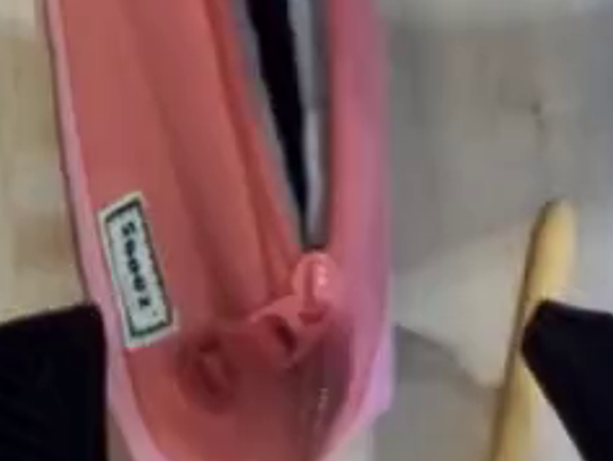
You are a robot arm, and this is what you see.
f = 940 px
the spot at (x=236, y=288) camera distance (millimetres): 204
measured distance the spot at (x=394, y=112) to the spot at (x=192, y=413) (millimetres): 132
more distant of the spot at (x=394, y=112) / the spot at (x=337, y=161): spot at (x=394, y=112)
the spot at (x=40, y=255) camera depth (millimetres): 268
